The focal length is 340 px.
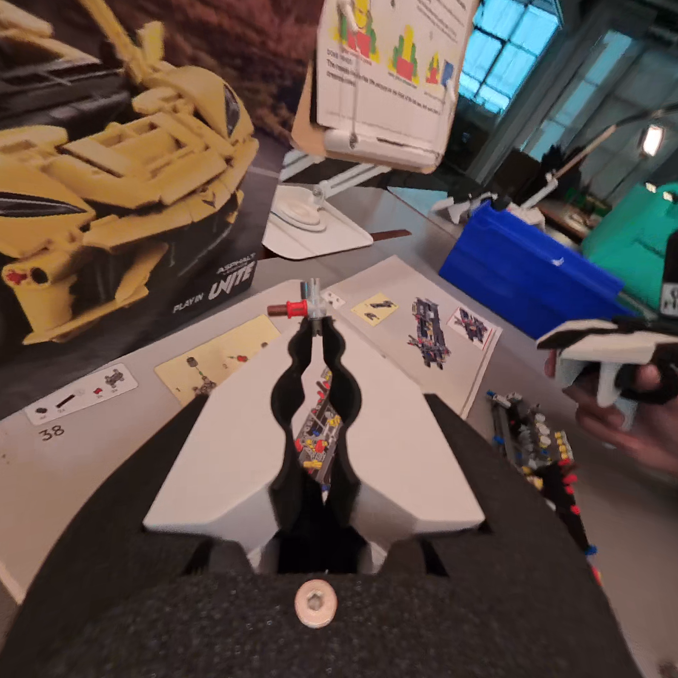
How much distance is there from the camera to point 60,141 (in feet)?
0.400

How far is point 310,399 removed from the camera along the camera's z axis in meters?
0.247

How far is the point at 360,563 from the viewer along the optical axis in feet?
0.587

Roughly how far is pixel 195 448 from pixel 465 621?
0.061 meters

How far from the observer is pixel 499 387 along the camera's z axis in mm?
394

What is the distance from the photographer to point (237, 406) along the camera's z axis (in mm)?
90

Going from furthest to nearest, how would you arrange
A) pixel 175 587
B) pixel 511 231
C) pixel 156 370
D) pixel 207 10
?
pixel 511 231 > pixel 156 370 > pixel 207 10 > pixel 175 587

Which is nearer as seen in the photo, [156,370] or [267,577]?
[267,577]

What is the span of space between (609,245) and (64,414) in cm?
150.1

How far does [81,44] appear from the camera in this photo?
0.114 m

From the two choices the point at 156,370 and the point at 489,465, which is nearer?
the point at 489,465

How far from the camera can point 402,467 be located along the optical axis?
2.91 inches

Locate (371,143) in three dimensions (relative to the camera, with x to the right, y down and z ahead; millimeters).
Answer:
(29, -182, 344)

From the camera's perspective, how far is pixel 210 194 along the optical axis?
0.207m

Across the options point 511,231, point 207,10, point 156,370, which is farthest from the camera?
point 511,231

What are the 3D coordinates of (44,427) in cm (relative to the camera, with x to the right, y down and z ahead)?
(-15.0, 4.6, 16.4)

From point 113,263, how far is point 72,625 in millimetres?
163

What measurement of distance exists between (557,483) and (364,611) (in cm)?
28.4

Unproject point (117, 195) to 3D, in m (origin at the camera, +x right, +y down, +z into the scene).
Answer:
(-0.098, -0.062, 0.152)

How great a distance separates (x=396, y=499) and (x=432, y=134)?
0.509 meters

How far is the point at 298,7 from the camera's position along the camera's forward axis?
0.195 meters

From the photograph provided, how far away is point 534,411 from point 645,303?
123.3 centimetres
